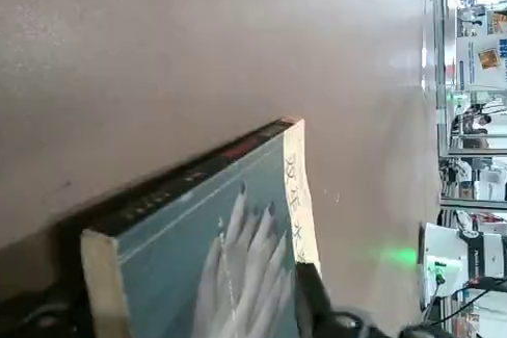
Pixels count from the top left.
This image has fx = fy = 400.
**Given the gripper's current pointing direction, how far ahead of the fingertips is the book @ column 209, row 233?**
The book @ column 209, row 233 is 0.009 meters ahead.

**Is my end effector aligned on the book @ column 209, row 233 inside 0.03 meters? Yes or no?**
yes

